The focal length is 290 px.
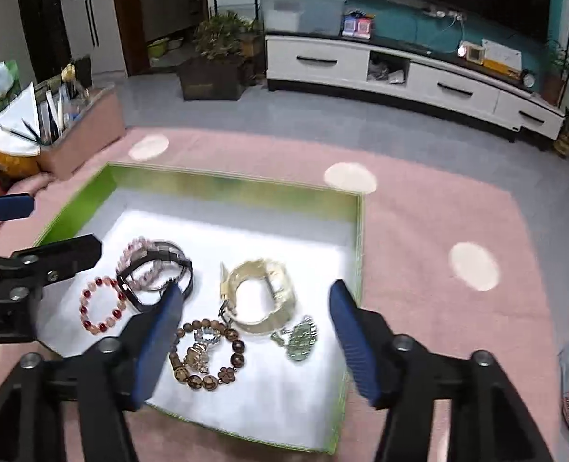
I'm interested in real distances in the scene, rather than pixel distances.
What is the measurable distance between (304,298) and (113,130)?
44.7 centimetres

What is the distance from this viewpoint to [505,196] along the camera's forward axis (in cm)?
36.9

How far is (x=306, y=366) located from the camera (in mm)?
217

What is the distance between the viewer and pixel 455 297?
0.259m

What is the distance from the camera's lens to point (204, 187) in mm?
280

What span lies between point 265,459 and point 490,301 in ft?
0.864

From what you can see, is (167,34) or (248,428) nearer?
(248,428)

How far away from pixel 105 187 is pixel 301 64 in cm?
155.7

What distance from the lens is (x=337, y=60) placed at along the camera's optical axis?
1.440 m

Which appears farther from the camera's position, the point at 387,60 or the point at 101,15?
the point at 101,15

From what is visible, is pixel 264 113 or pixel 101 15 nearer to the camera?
pixel 264 113

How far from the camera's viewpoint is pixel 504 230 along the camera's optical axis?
0.321 metres

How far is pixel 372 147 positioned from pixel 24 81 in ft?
12.759

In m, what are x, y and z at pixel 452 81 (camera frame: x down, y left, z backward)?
(-0.822, -0.986, -1.317)

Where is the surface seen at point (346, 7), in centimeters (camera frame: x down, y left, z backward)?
(-135.7, -42.2, -139.2)

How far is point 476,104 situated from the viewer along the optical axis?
1.355 m

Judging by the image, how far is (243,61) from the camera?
1538mm

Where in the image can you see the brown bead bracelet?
(208, 356)
